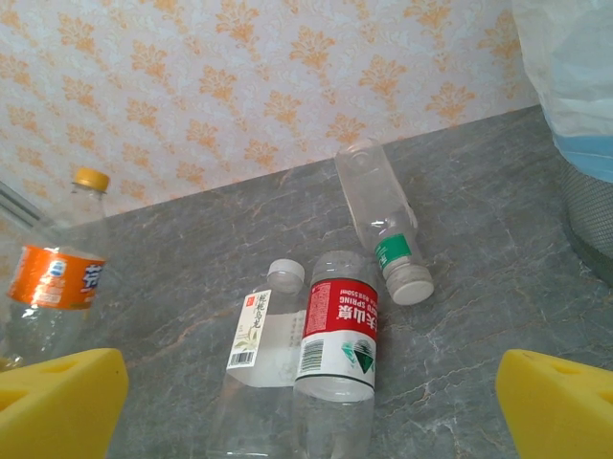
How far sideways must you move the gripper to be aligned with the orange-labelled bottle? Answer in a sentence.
I need to move sideways to line up with the orange-labelled bottle, and the move is 8.5 inches to the left.
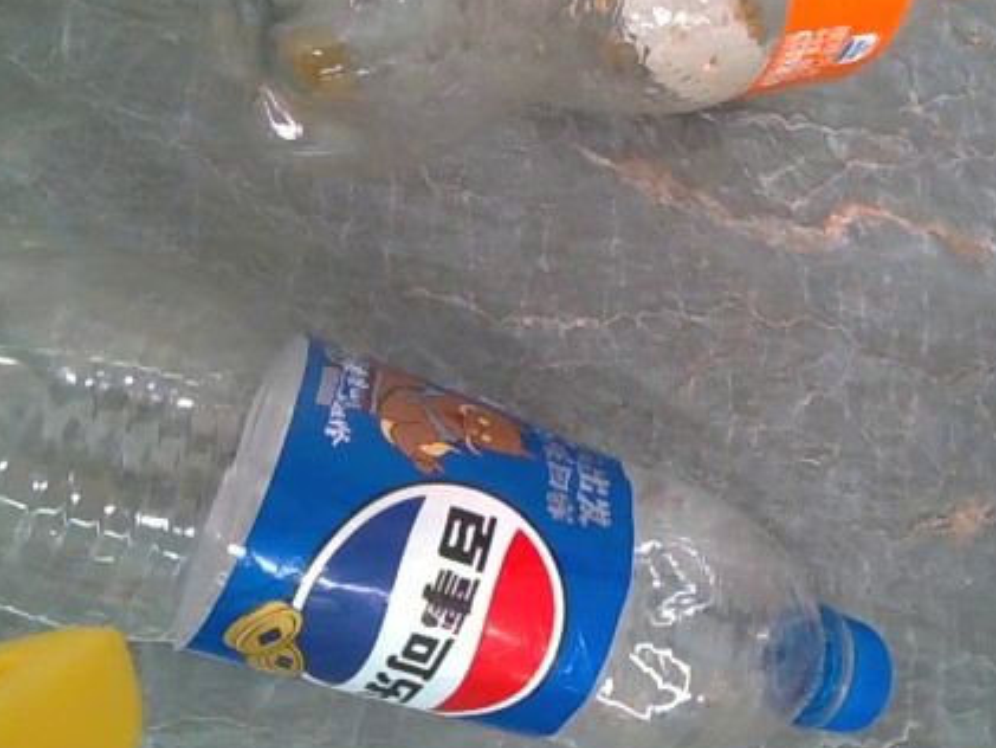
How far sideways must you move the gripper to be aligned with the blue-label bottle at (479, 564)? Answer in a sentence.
I need to move sideways to line up with the blue-label bottle at (479, 564), and the move is 0.9 inches to the left.
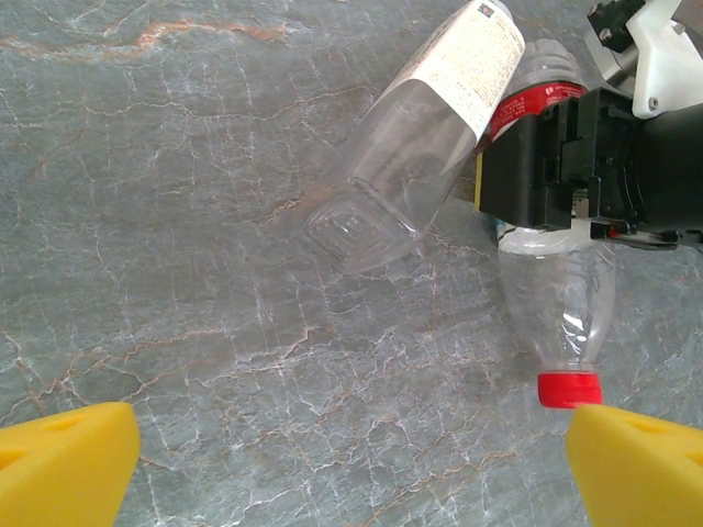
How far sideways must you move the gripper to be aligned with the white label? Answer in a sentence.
I need to move sideways to line up with the white label, and the move is 2.2 inches to the right.
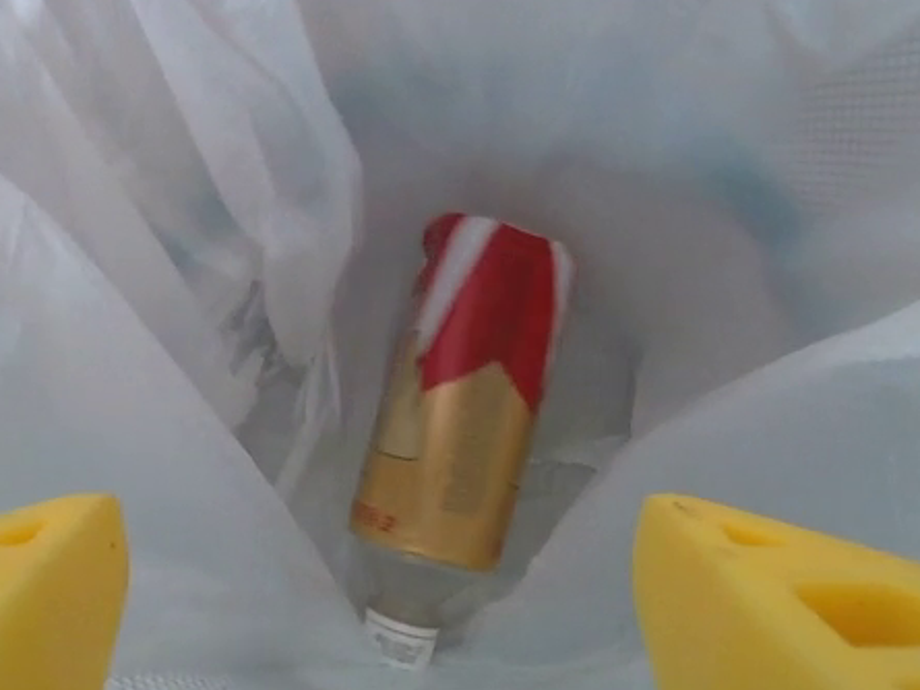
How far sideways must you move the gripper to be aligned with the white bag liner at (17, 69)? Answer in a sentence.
I need to move sideways to line up with the white bag liner at (17, 69), and the move is 3.3 inches to the left.
